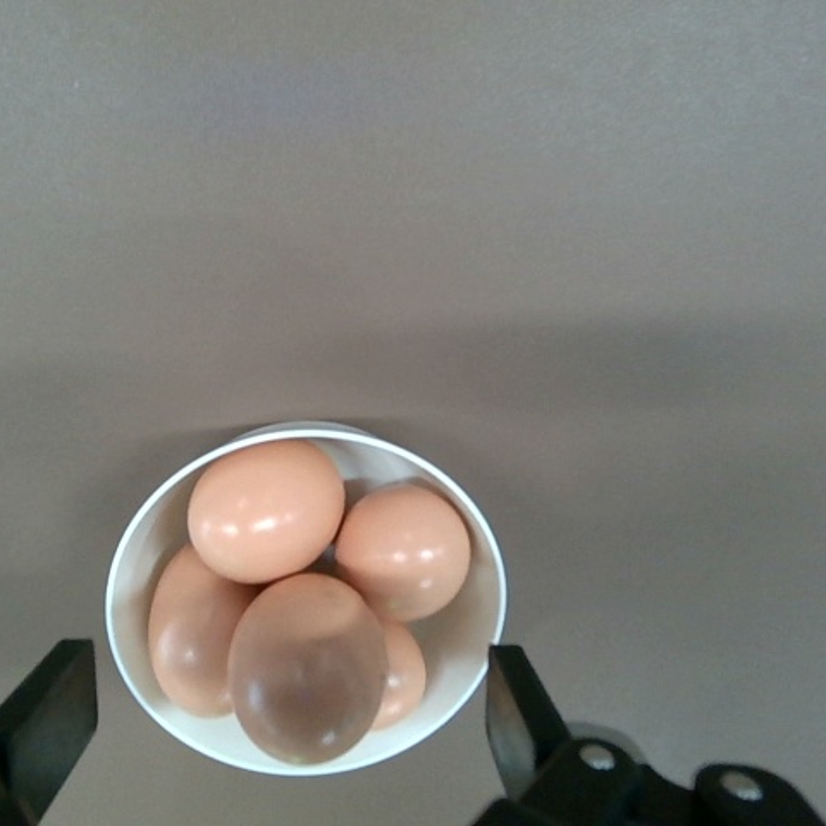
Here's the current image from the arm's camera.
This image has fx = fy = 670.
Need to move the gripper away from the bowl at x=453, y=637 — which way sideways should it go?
Left.

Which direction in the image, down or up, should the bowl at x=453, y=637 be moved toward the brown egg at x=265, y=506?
Up.

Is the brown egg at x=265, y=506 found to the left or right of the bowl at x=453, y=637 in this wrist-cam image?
Left.

